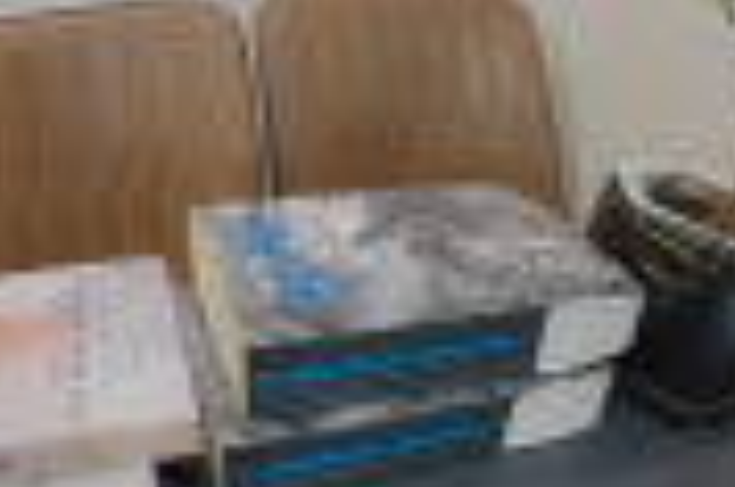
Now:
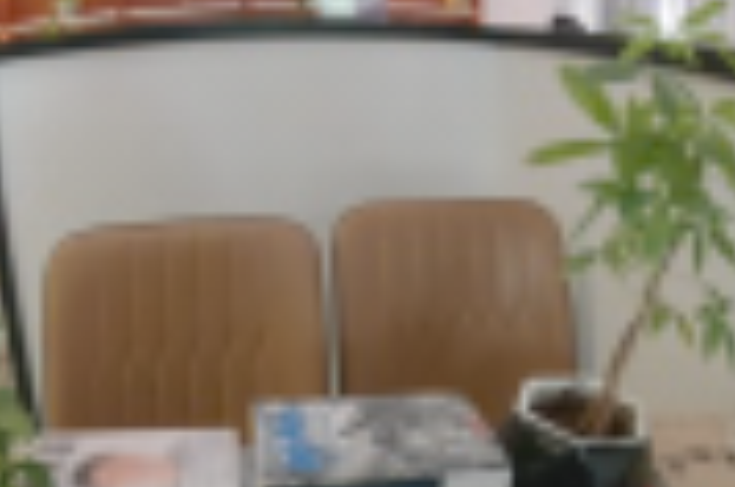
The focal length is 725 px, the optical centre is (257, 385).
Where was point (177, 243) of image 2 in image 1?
[52, 36]
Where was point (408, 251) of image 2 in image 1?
[355, 41]
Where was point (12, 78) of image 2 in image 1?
out of view
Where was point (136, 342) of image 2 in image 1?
[3, 173]
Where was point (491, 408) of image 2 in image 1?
hidden
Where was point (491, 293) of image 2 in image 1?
[458, 94]
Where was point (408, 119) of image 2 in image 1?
out of view
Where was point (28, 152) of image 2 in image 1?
out of view
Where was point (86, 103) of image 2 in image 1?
out of view
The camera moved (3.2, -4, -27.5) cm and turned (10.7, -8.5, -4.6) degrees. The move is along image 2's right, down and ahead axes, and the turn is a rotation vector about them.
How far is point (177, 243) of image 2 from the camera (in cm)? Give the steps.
In image 1: (52, 36)
Lens distortion: too large to triangulate
Estimated depth ≈ 104.2 cm
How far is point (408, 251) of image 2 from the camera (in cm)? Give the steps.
In image 1: (355, 41)
Lens distortion: too large to triangulate
Estimated depth ≈ 113.8 cm
